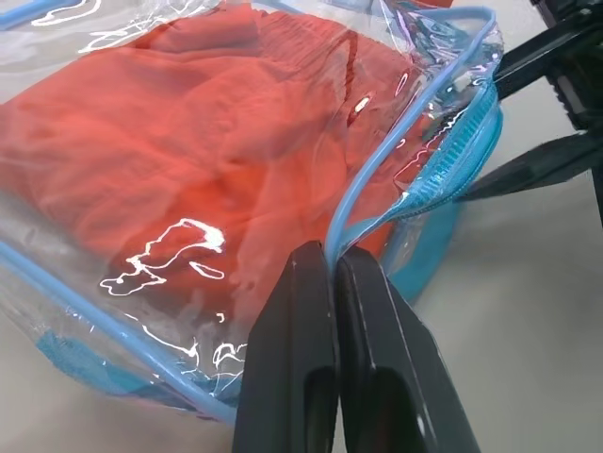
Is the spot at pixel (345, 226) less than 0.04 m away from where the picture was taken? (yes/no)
No.

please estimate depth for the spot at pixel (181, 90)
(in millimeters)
184 mm, roughly.

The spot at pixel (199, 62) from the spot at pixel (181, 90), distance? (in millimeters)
Around 21 mm.

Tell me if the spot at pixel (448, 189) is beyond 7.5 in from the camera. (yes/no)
No.

